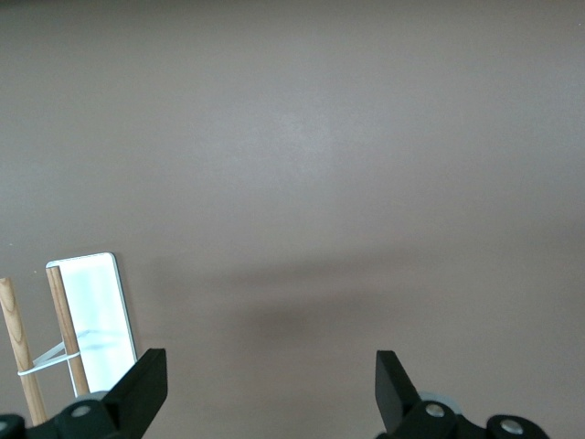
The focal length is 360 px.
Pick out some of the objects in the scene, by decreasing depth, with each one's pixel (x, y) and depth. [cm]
1. white rectangular panel: [94, 294], 54.9 cm
2. wooden stick: [59, 299], 44.6 cm
3. wooden stick: [34, 398], 43.1 cm

